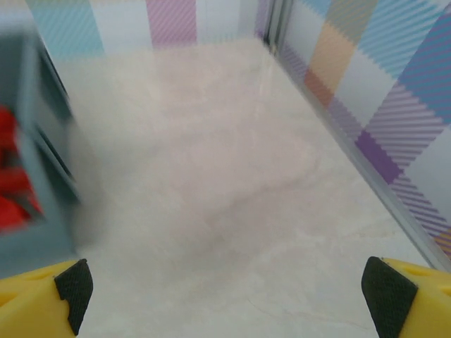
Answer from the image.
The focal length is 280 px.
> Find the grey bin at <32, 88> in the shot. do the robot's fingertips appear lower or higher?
lower
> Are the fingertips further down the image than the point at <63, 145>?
yes
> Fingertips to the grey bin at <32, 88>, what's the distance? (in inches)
10.0 inches
